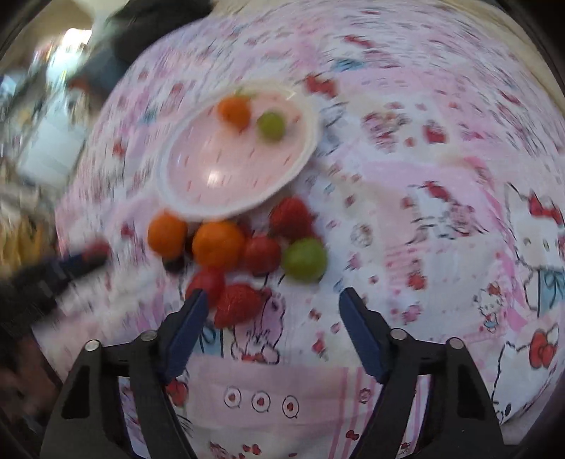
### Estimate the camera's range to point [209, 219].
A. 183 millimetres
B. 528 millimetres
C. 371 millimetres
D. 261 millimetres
A.

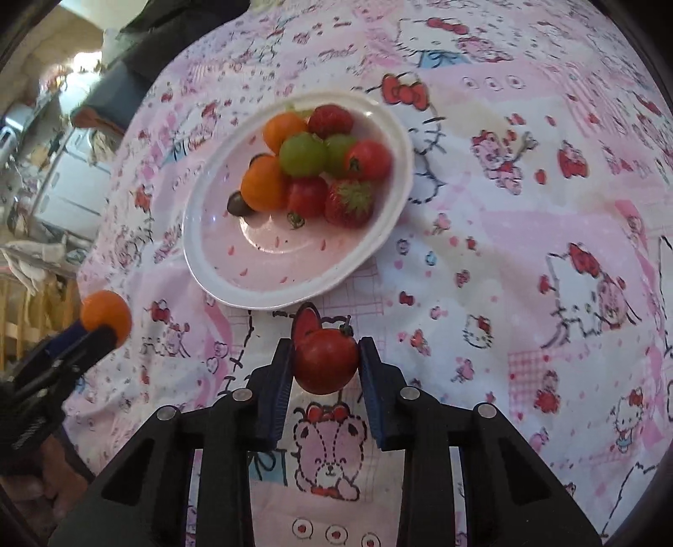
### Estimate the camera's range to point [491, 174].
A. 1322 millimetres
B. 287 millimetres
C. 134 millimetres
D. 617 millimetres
C.

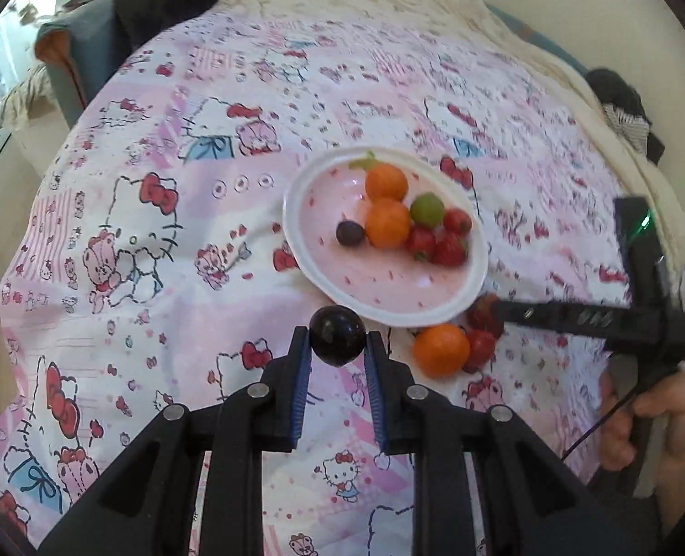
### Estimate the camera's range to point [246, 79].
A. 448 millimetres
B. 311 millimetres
B.

